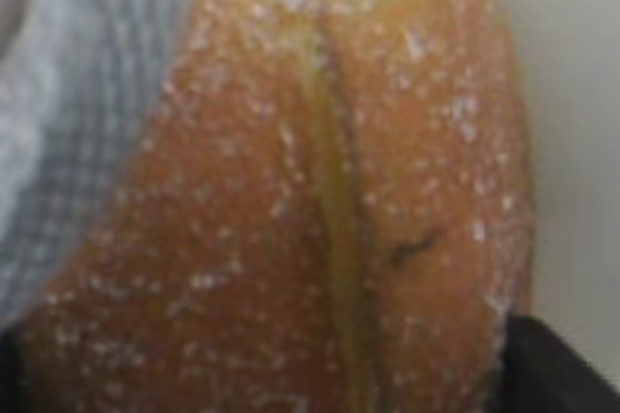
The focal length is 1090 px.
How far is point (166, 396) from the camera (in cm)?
10.1
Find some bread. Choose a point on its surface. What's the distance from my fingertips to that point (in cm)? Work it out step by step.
Where the fingertips would meet: pixel (255, 396), depth ≈ 12.1 cm
Bread: pixel (257, 358), depth ≈ 10.0 cm
Ahead = object depth − fingertip depth = 10.0 − 12.1 = -2.1 cm
Right of the fingertips ≈ 0.0 cm
Down from the fingertips ≈ -0.8 cm
Distance = √(ahead² + right² + down²) = √((-2.1)² + 0.0² + (-0.8)²) = 2.2 cm
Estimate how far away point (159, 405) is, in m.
0.101
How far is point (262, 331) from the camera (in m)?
0.099
